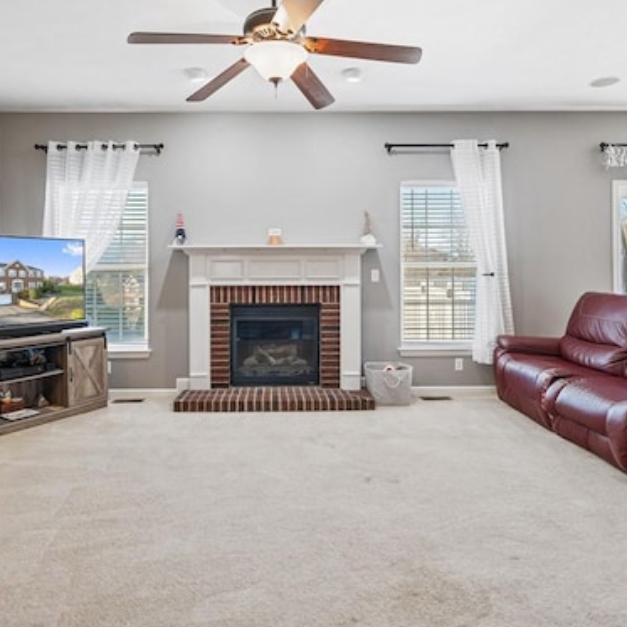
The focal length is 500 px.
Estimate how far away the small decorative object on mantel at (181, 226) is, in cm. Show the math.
Edges: (180, 212), (180, 245)
Actual size ≈ 31.2 cm
Size in pixels = 245 - 212 = 33 px
Distance = focal length * actual size / size in pixels = 500 * 31.2 / 33 = 472.7 cm
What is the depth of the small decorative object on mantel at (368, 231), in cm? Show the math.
Edges: (368, 211), (368, 246)
Actual size ≈ 33.3 cm
Size in pixels = 246 - 211 = 35 px
Distance = focal length * actual size / size in pixels = 500 * 33.3 / 35 = 475.7 cm
